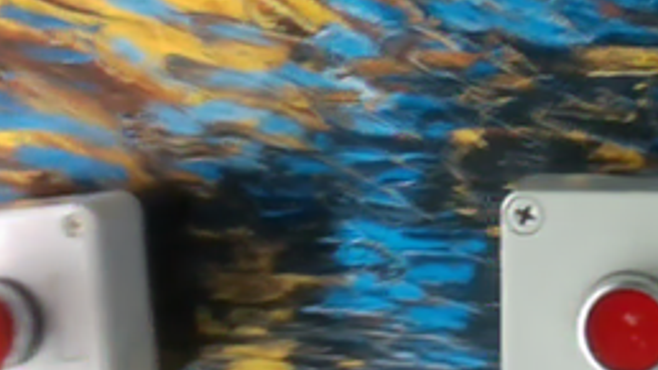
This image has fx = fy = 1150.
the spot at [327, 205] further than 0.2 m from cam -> yes
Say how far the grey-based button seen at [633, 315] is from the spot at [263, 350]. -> 0.175 m
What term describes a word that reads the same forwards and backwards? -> A palindrome
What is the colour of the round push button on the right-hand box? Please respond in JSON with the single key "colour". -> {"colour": "red"}
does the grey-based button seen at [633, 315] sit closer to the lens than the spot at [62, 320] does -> yes
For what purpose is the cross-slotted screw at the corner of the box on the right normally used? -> Fastening parts together
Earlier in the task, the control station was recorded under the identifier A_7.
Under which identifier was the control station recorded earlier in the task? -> The control station was recorded under the identifier A_7.
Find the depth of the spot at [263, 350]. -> 0.448 m
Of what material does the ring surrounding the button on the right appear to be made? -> Shiny metal
